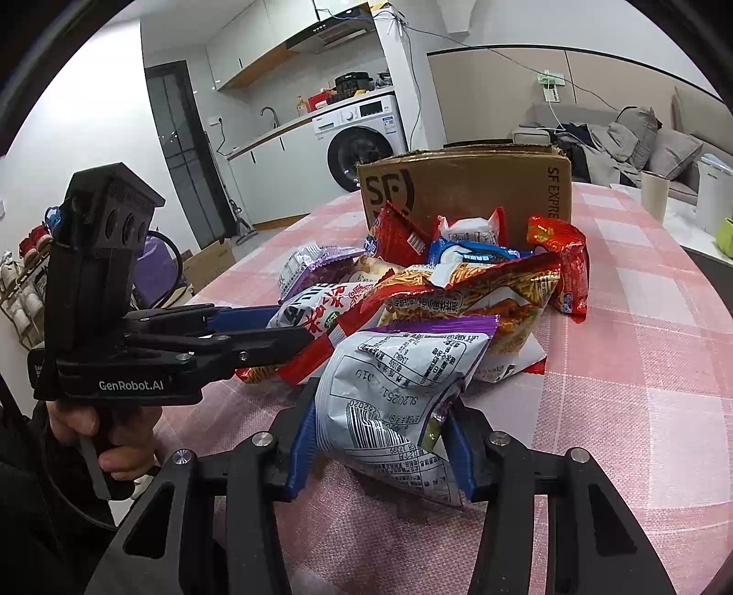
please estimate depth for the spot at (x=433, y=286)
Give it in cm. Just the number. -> 12.3
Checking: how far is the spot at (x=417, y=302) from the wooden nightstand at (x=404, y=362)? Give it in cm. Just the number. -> not visible
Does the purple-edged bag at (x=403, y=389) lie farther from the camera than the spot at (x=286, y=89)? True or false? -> false
